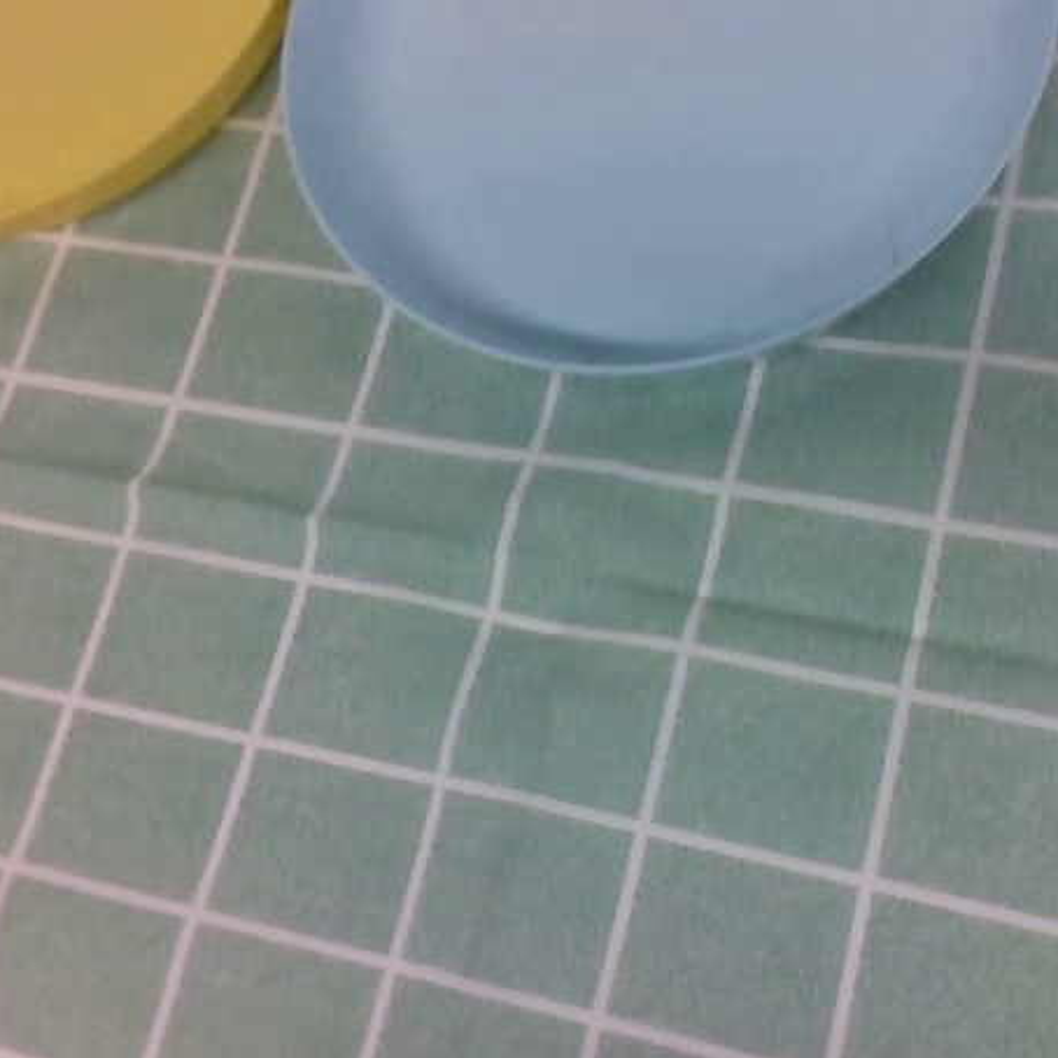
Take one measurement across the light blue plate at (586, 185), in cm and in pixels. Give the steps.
Actual size ≈ 16.8 cm
Edge pixels: (304, 186), (986, 186)
Apparent size = 986 - 304 = 682 px
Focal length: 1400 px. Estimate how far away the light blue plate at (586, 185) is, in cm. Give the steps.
Depth = focal length · actual size / apparent size = 1400 · 16.8 / 682 = 34.5 cm
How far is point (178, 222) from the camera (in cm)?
38.4
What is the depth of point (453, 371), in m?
0.35
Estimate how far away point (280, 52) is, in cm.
39.1
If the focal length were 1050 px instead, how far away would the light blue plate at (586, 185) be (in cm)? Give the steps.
Depth = focal length · actual size / apparent size = 1050 · 16.8 / 682 = 25.9 cm
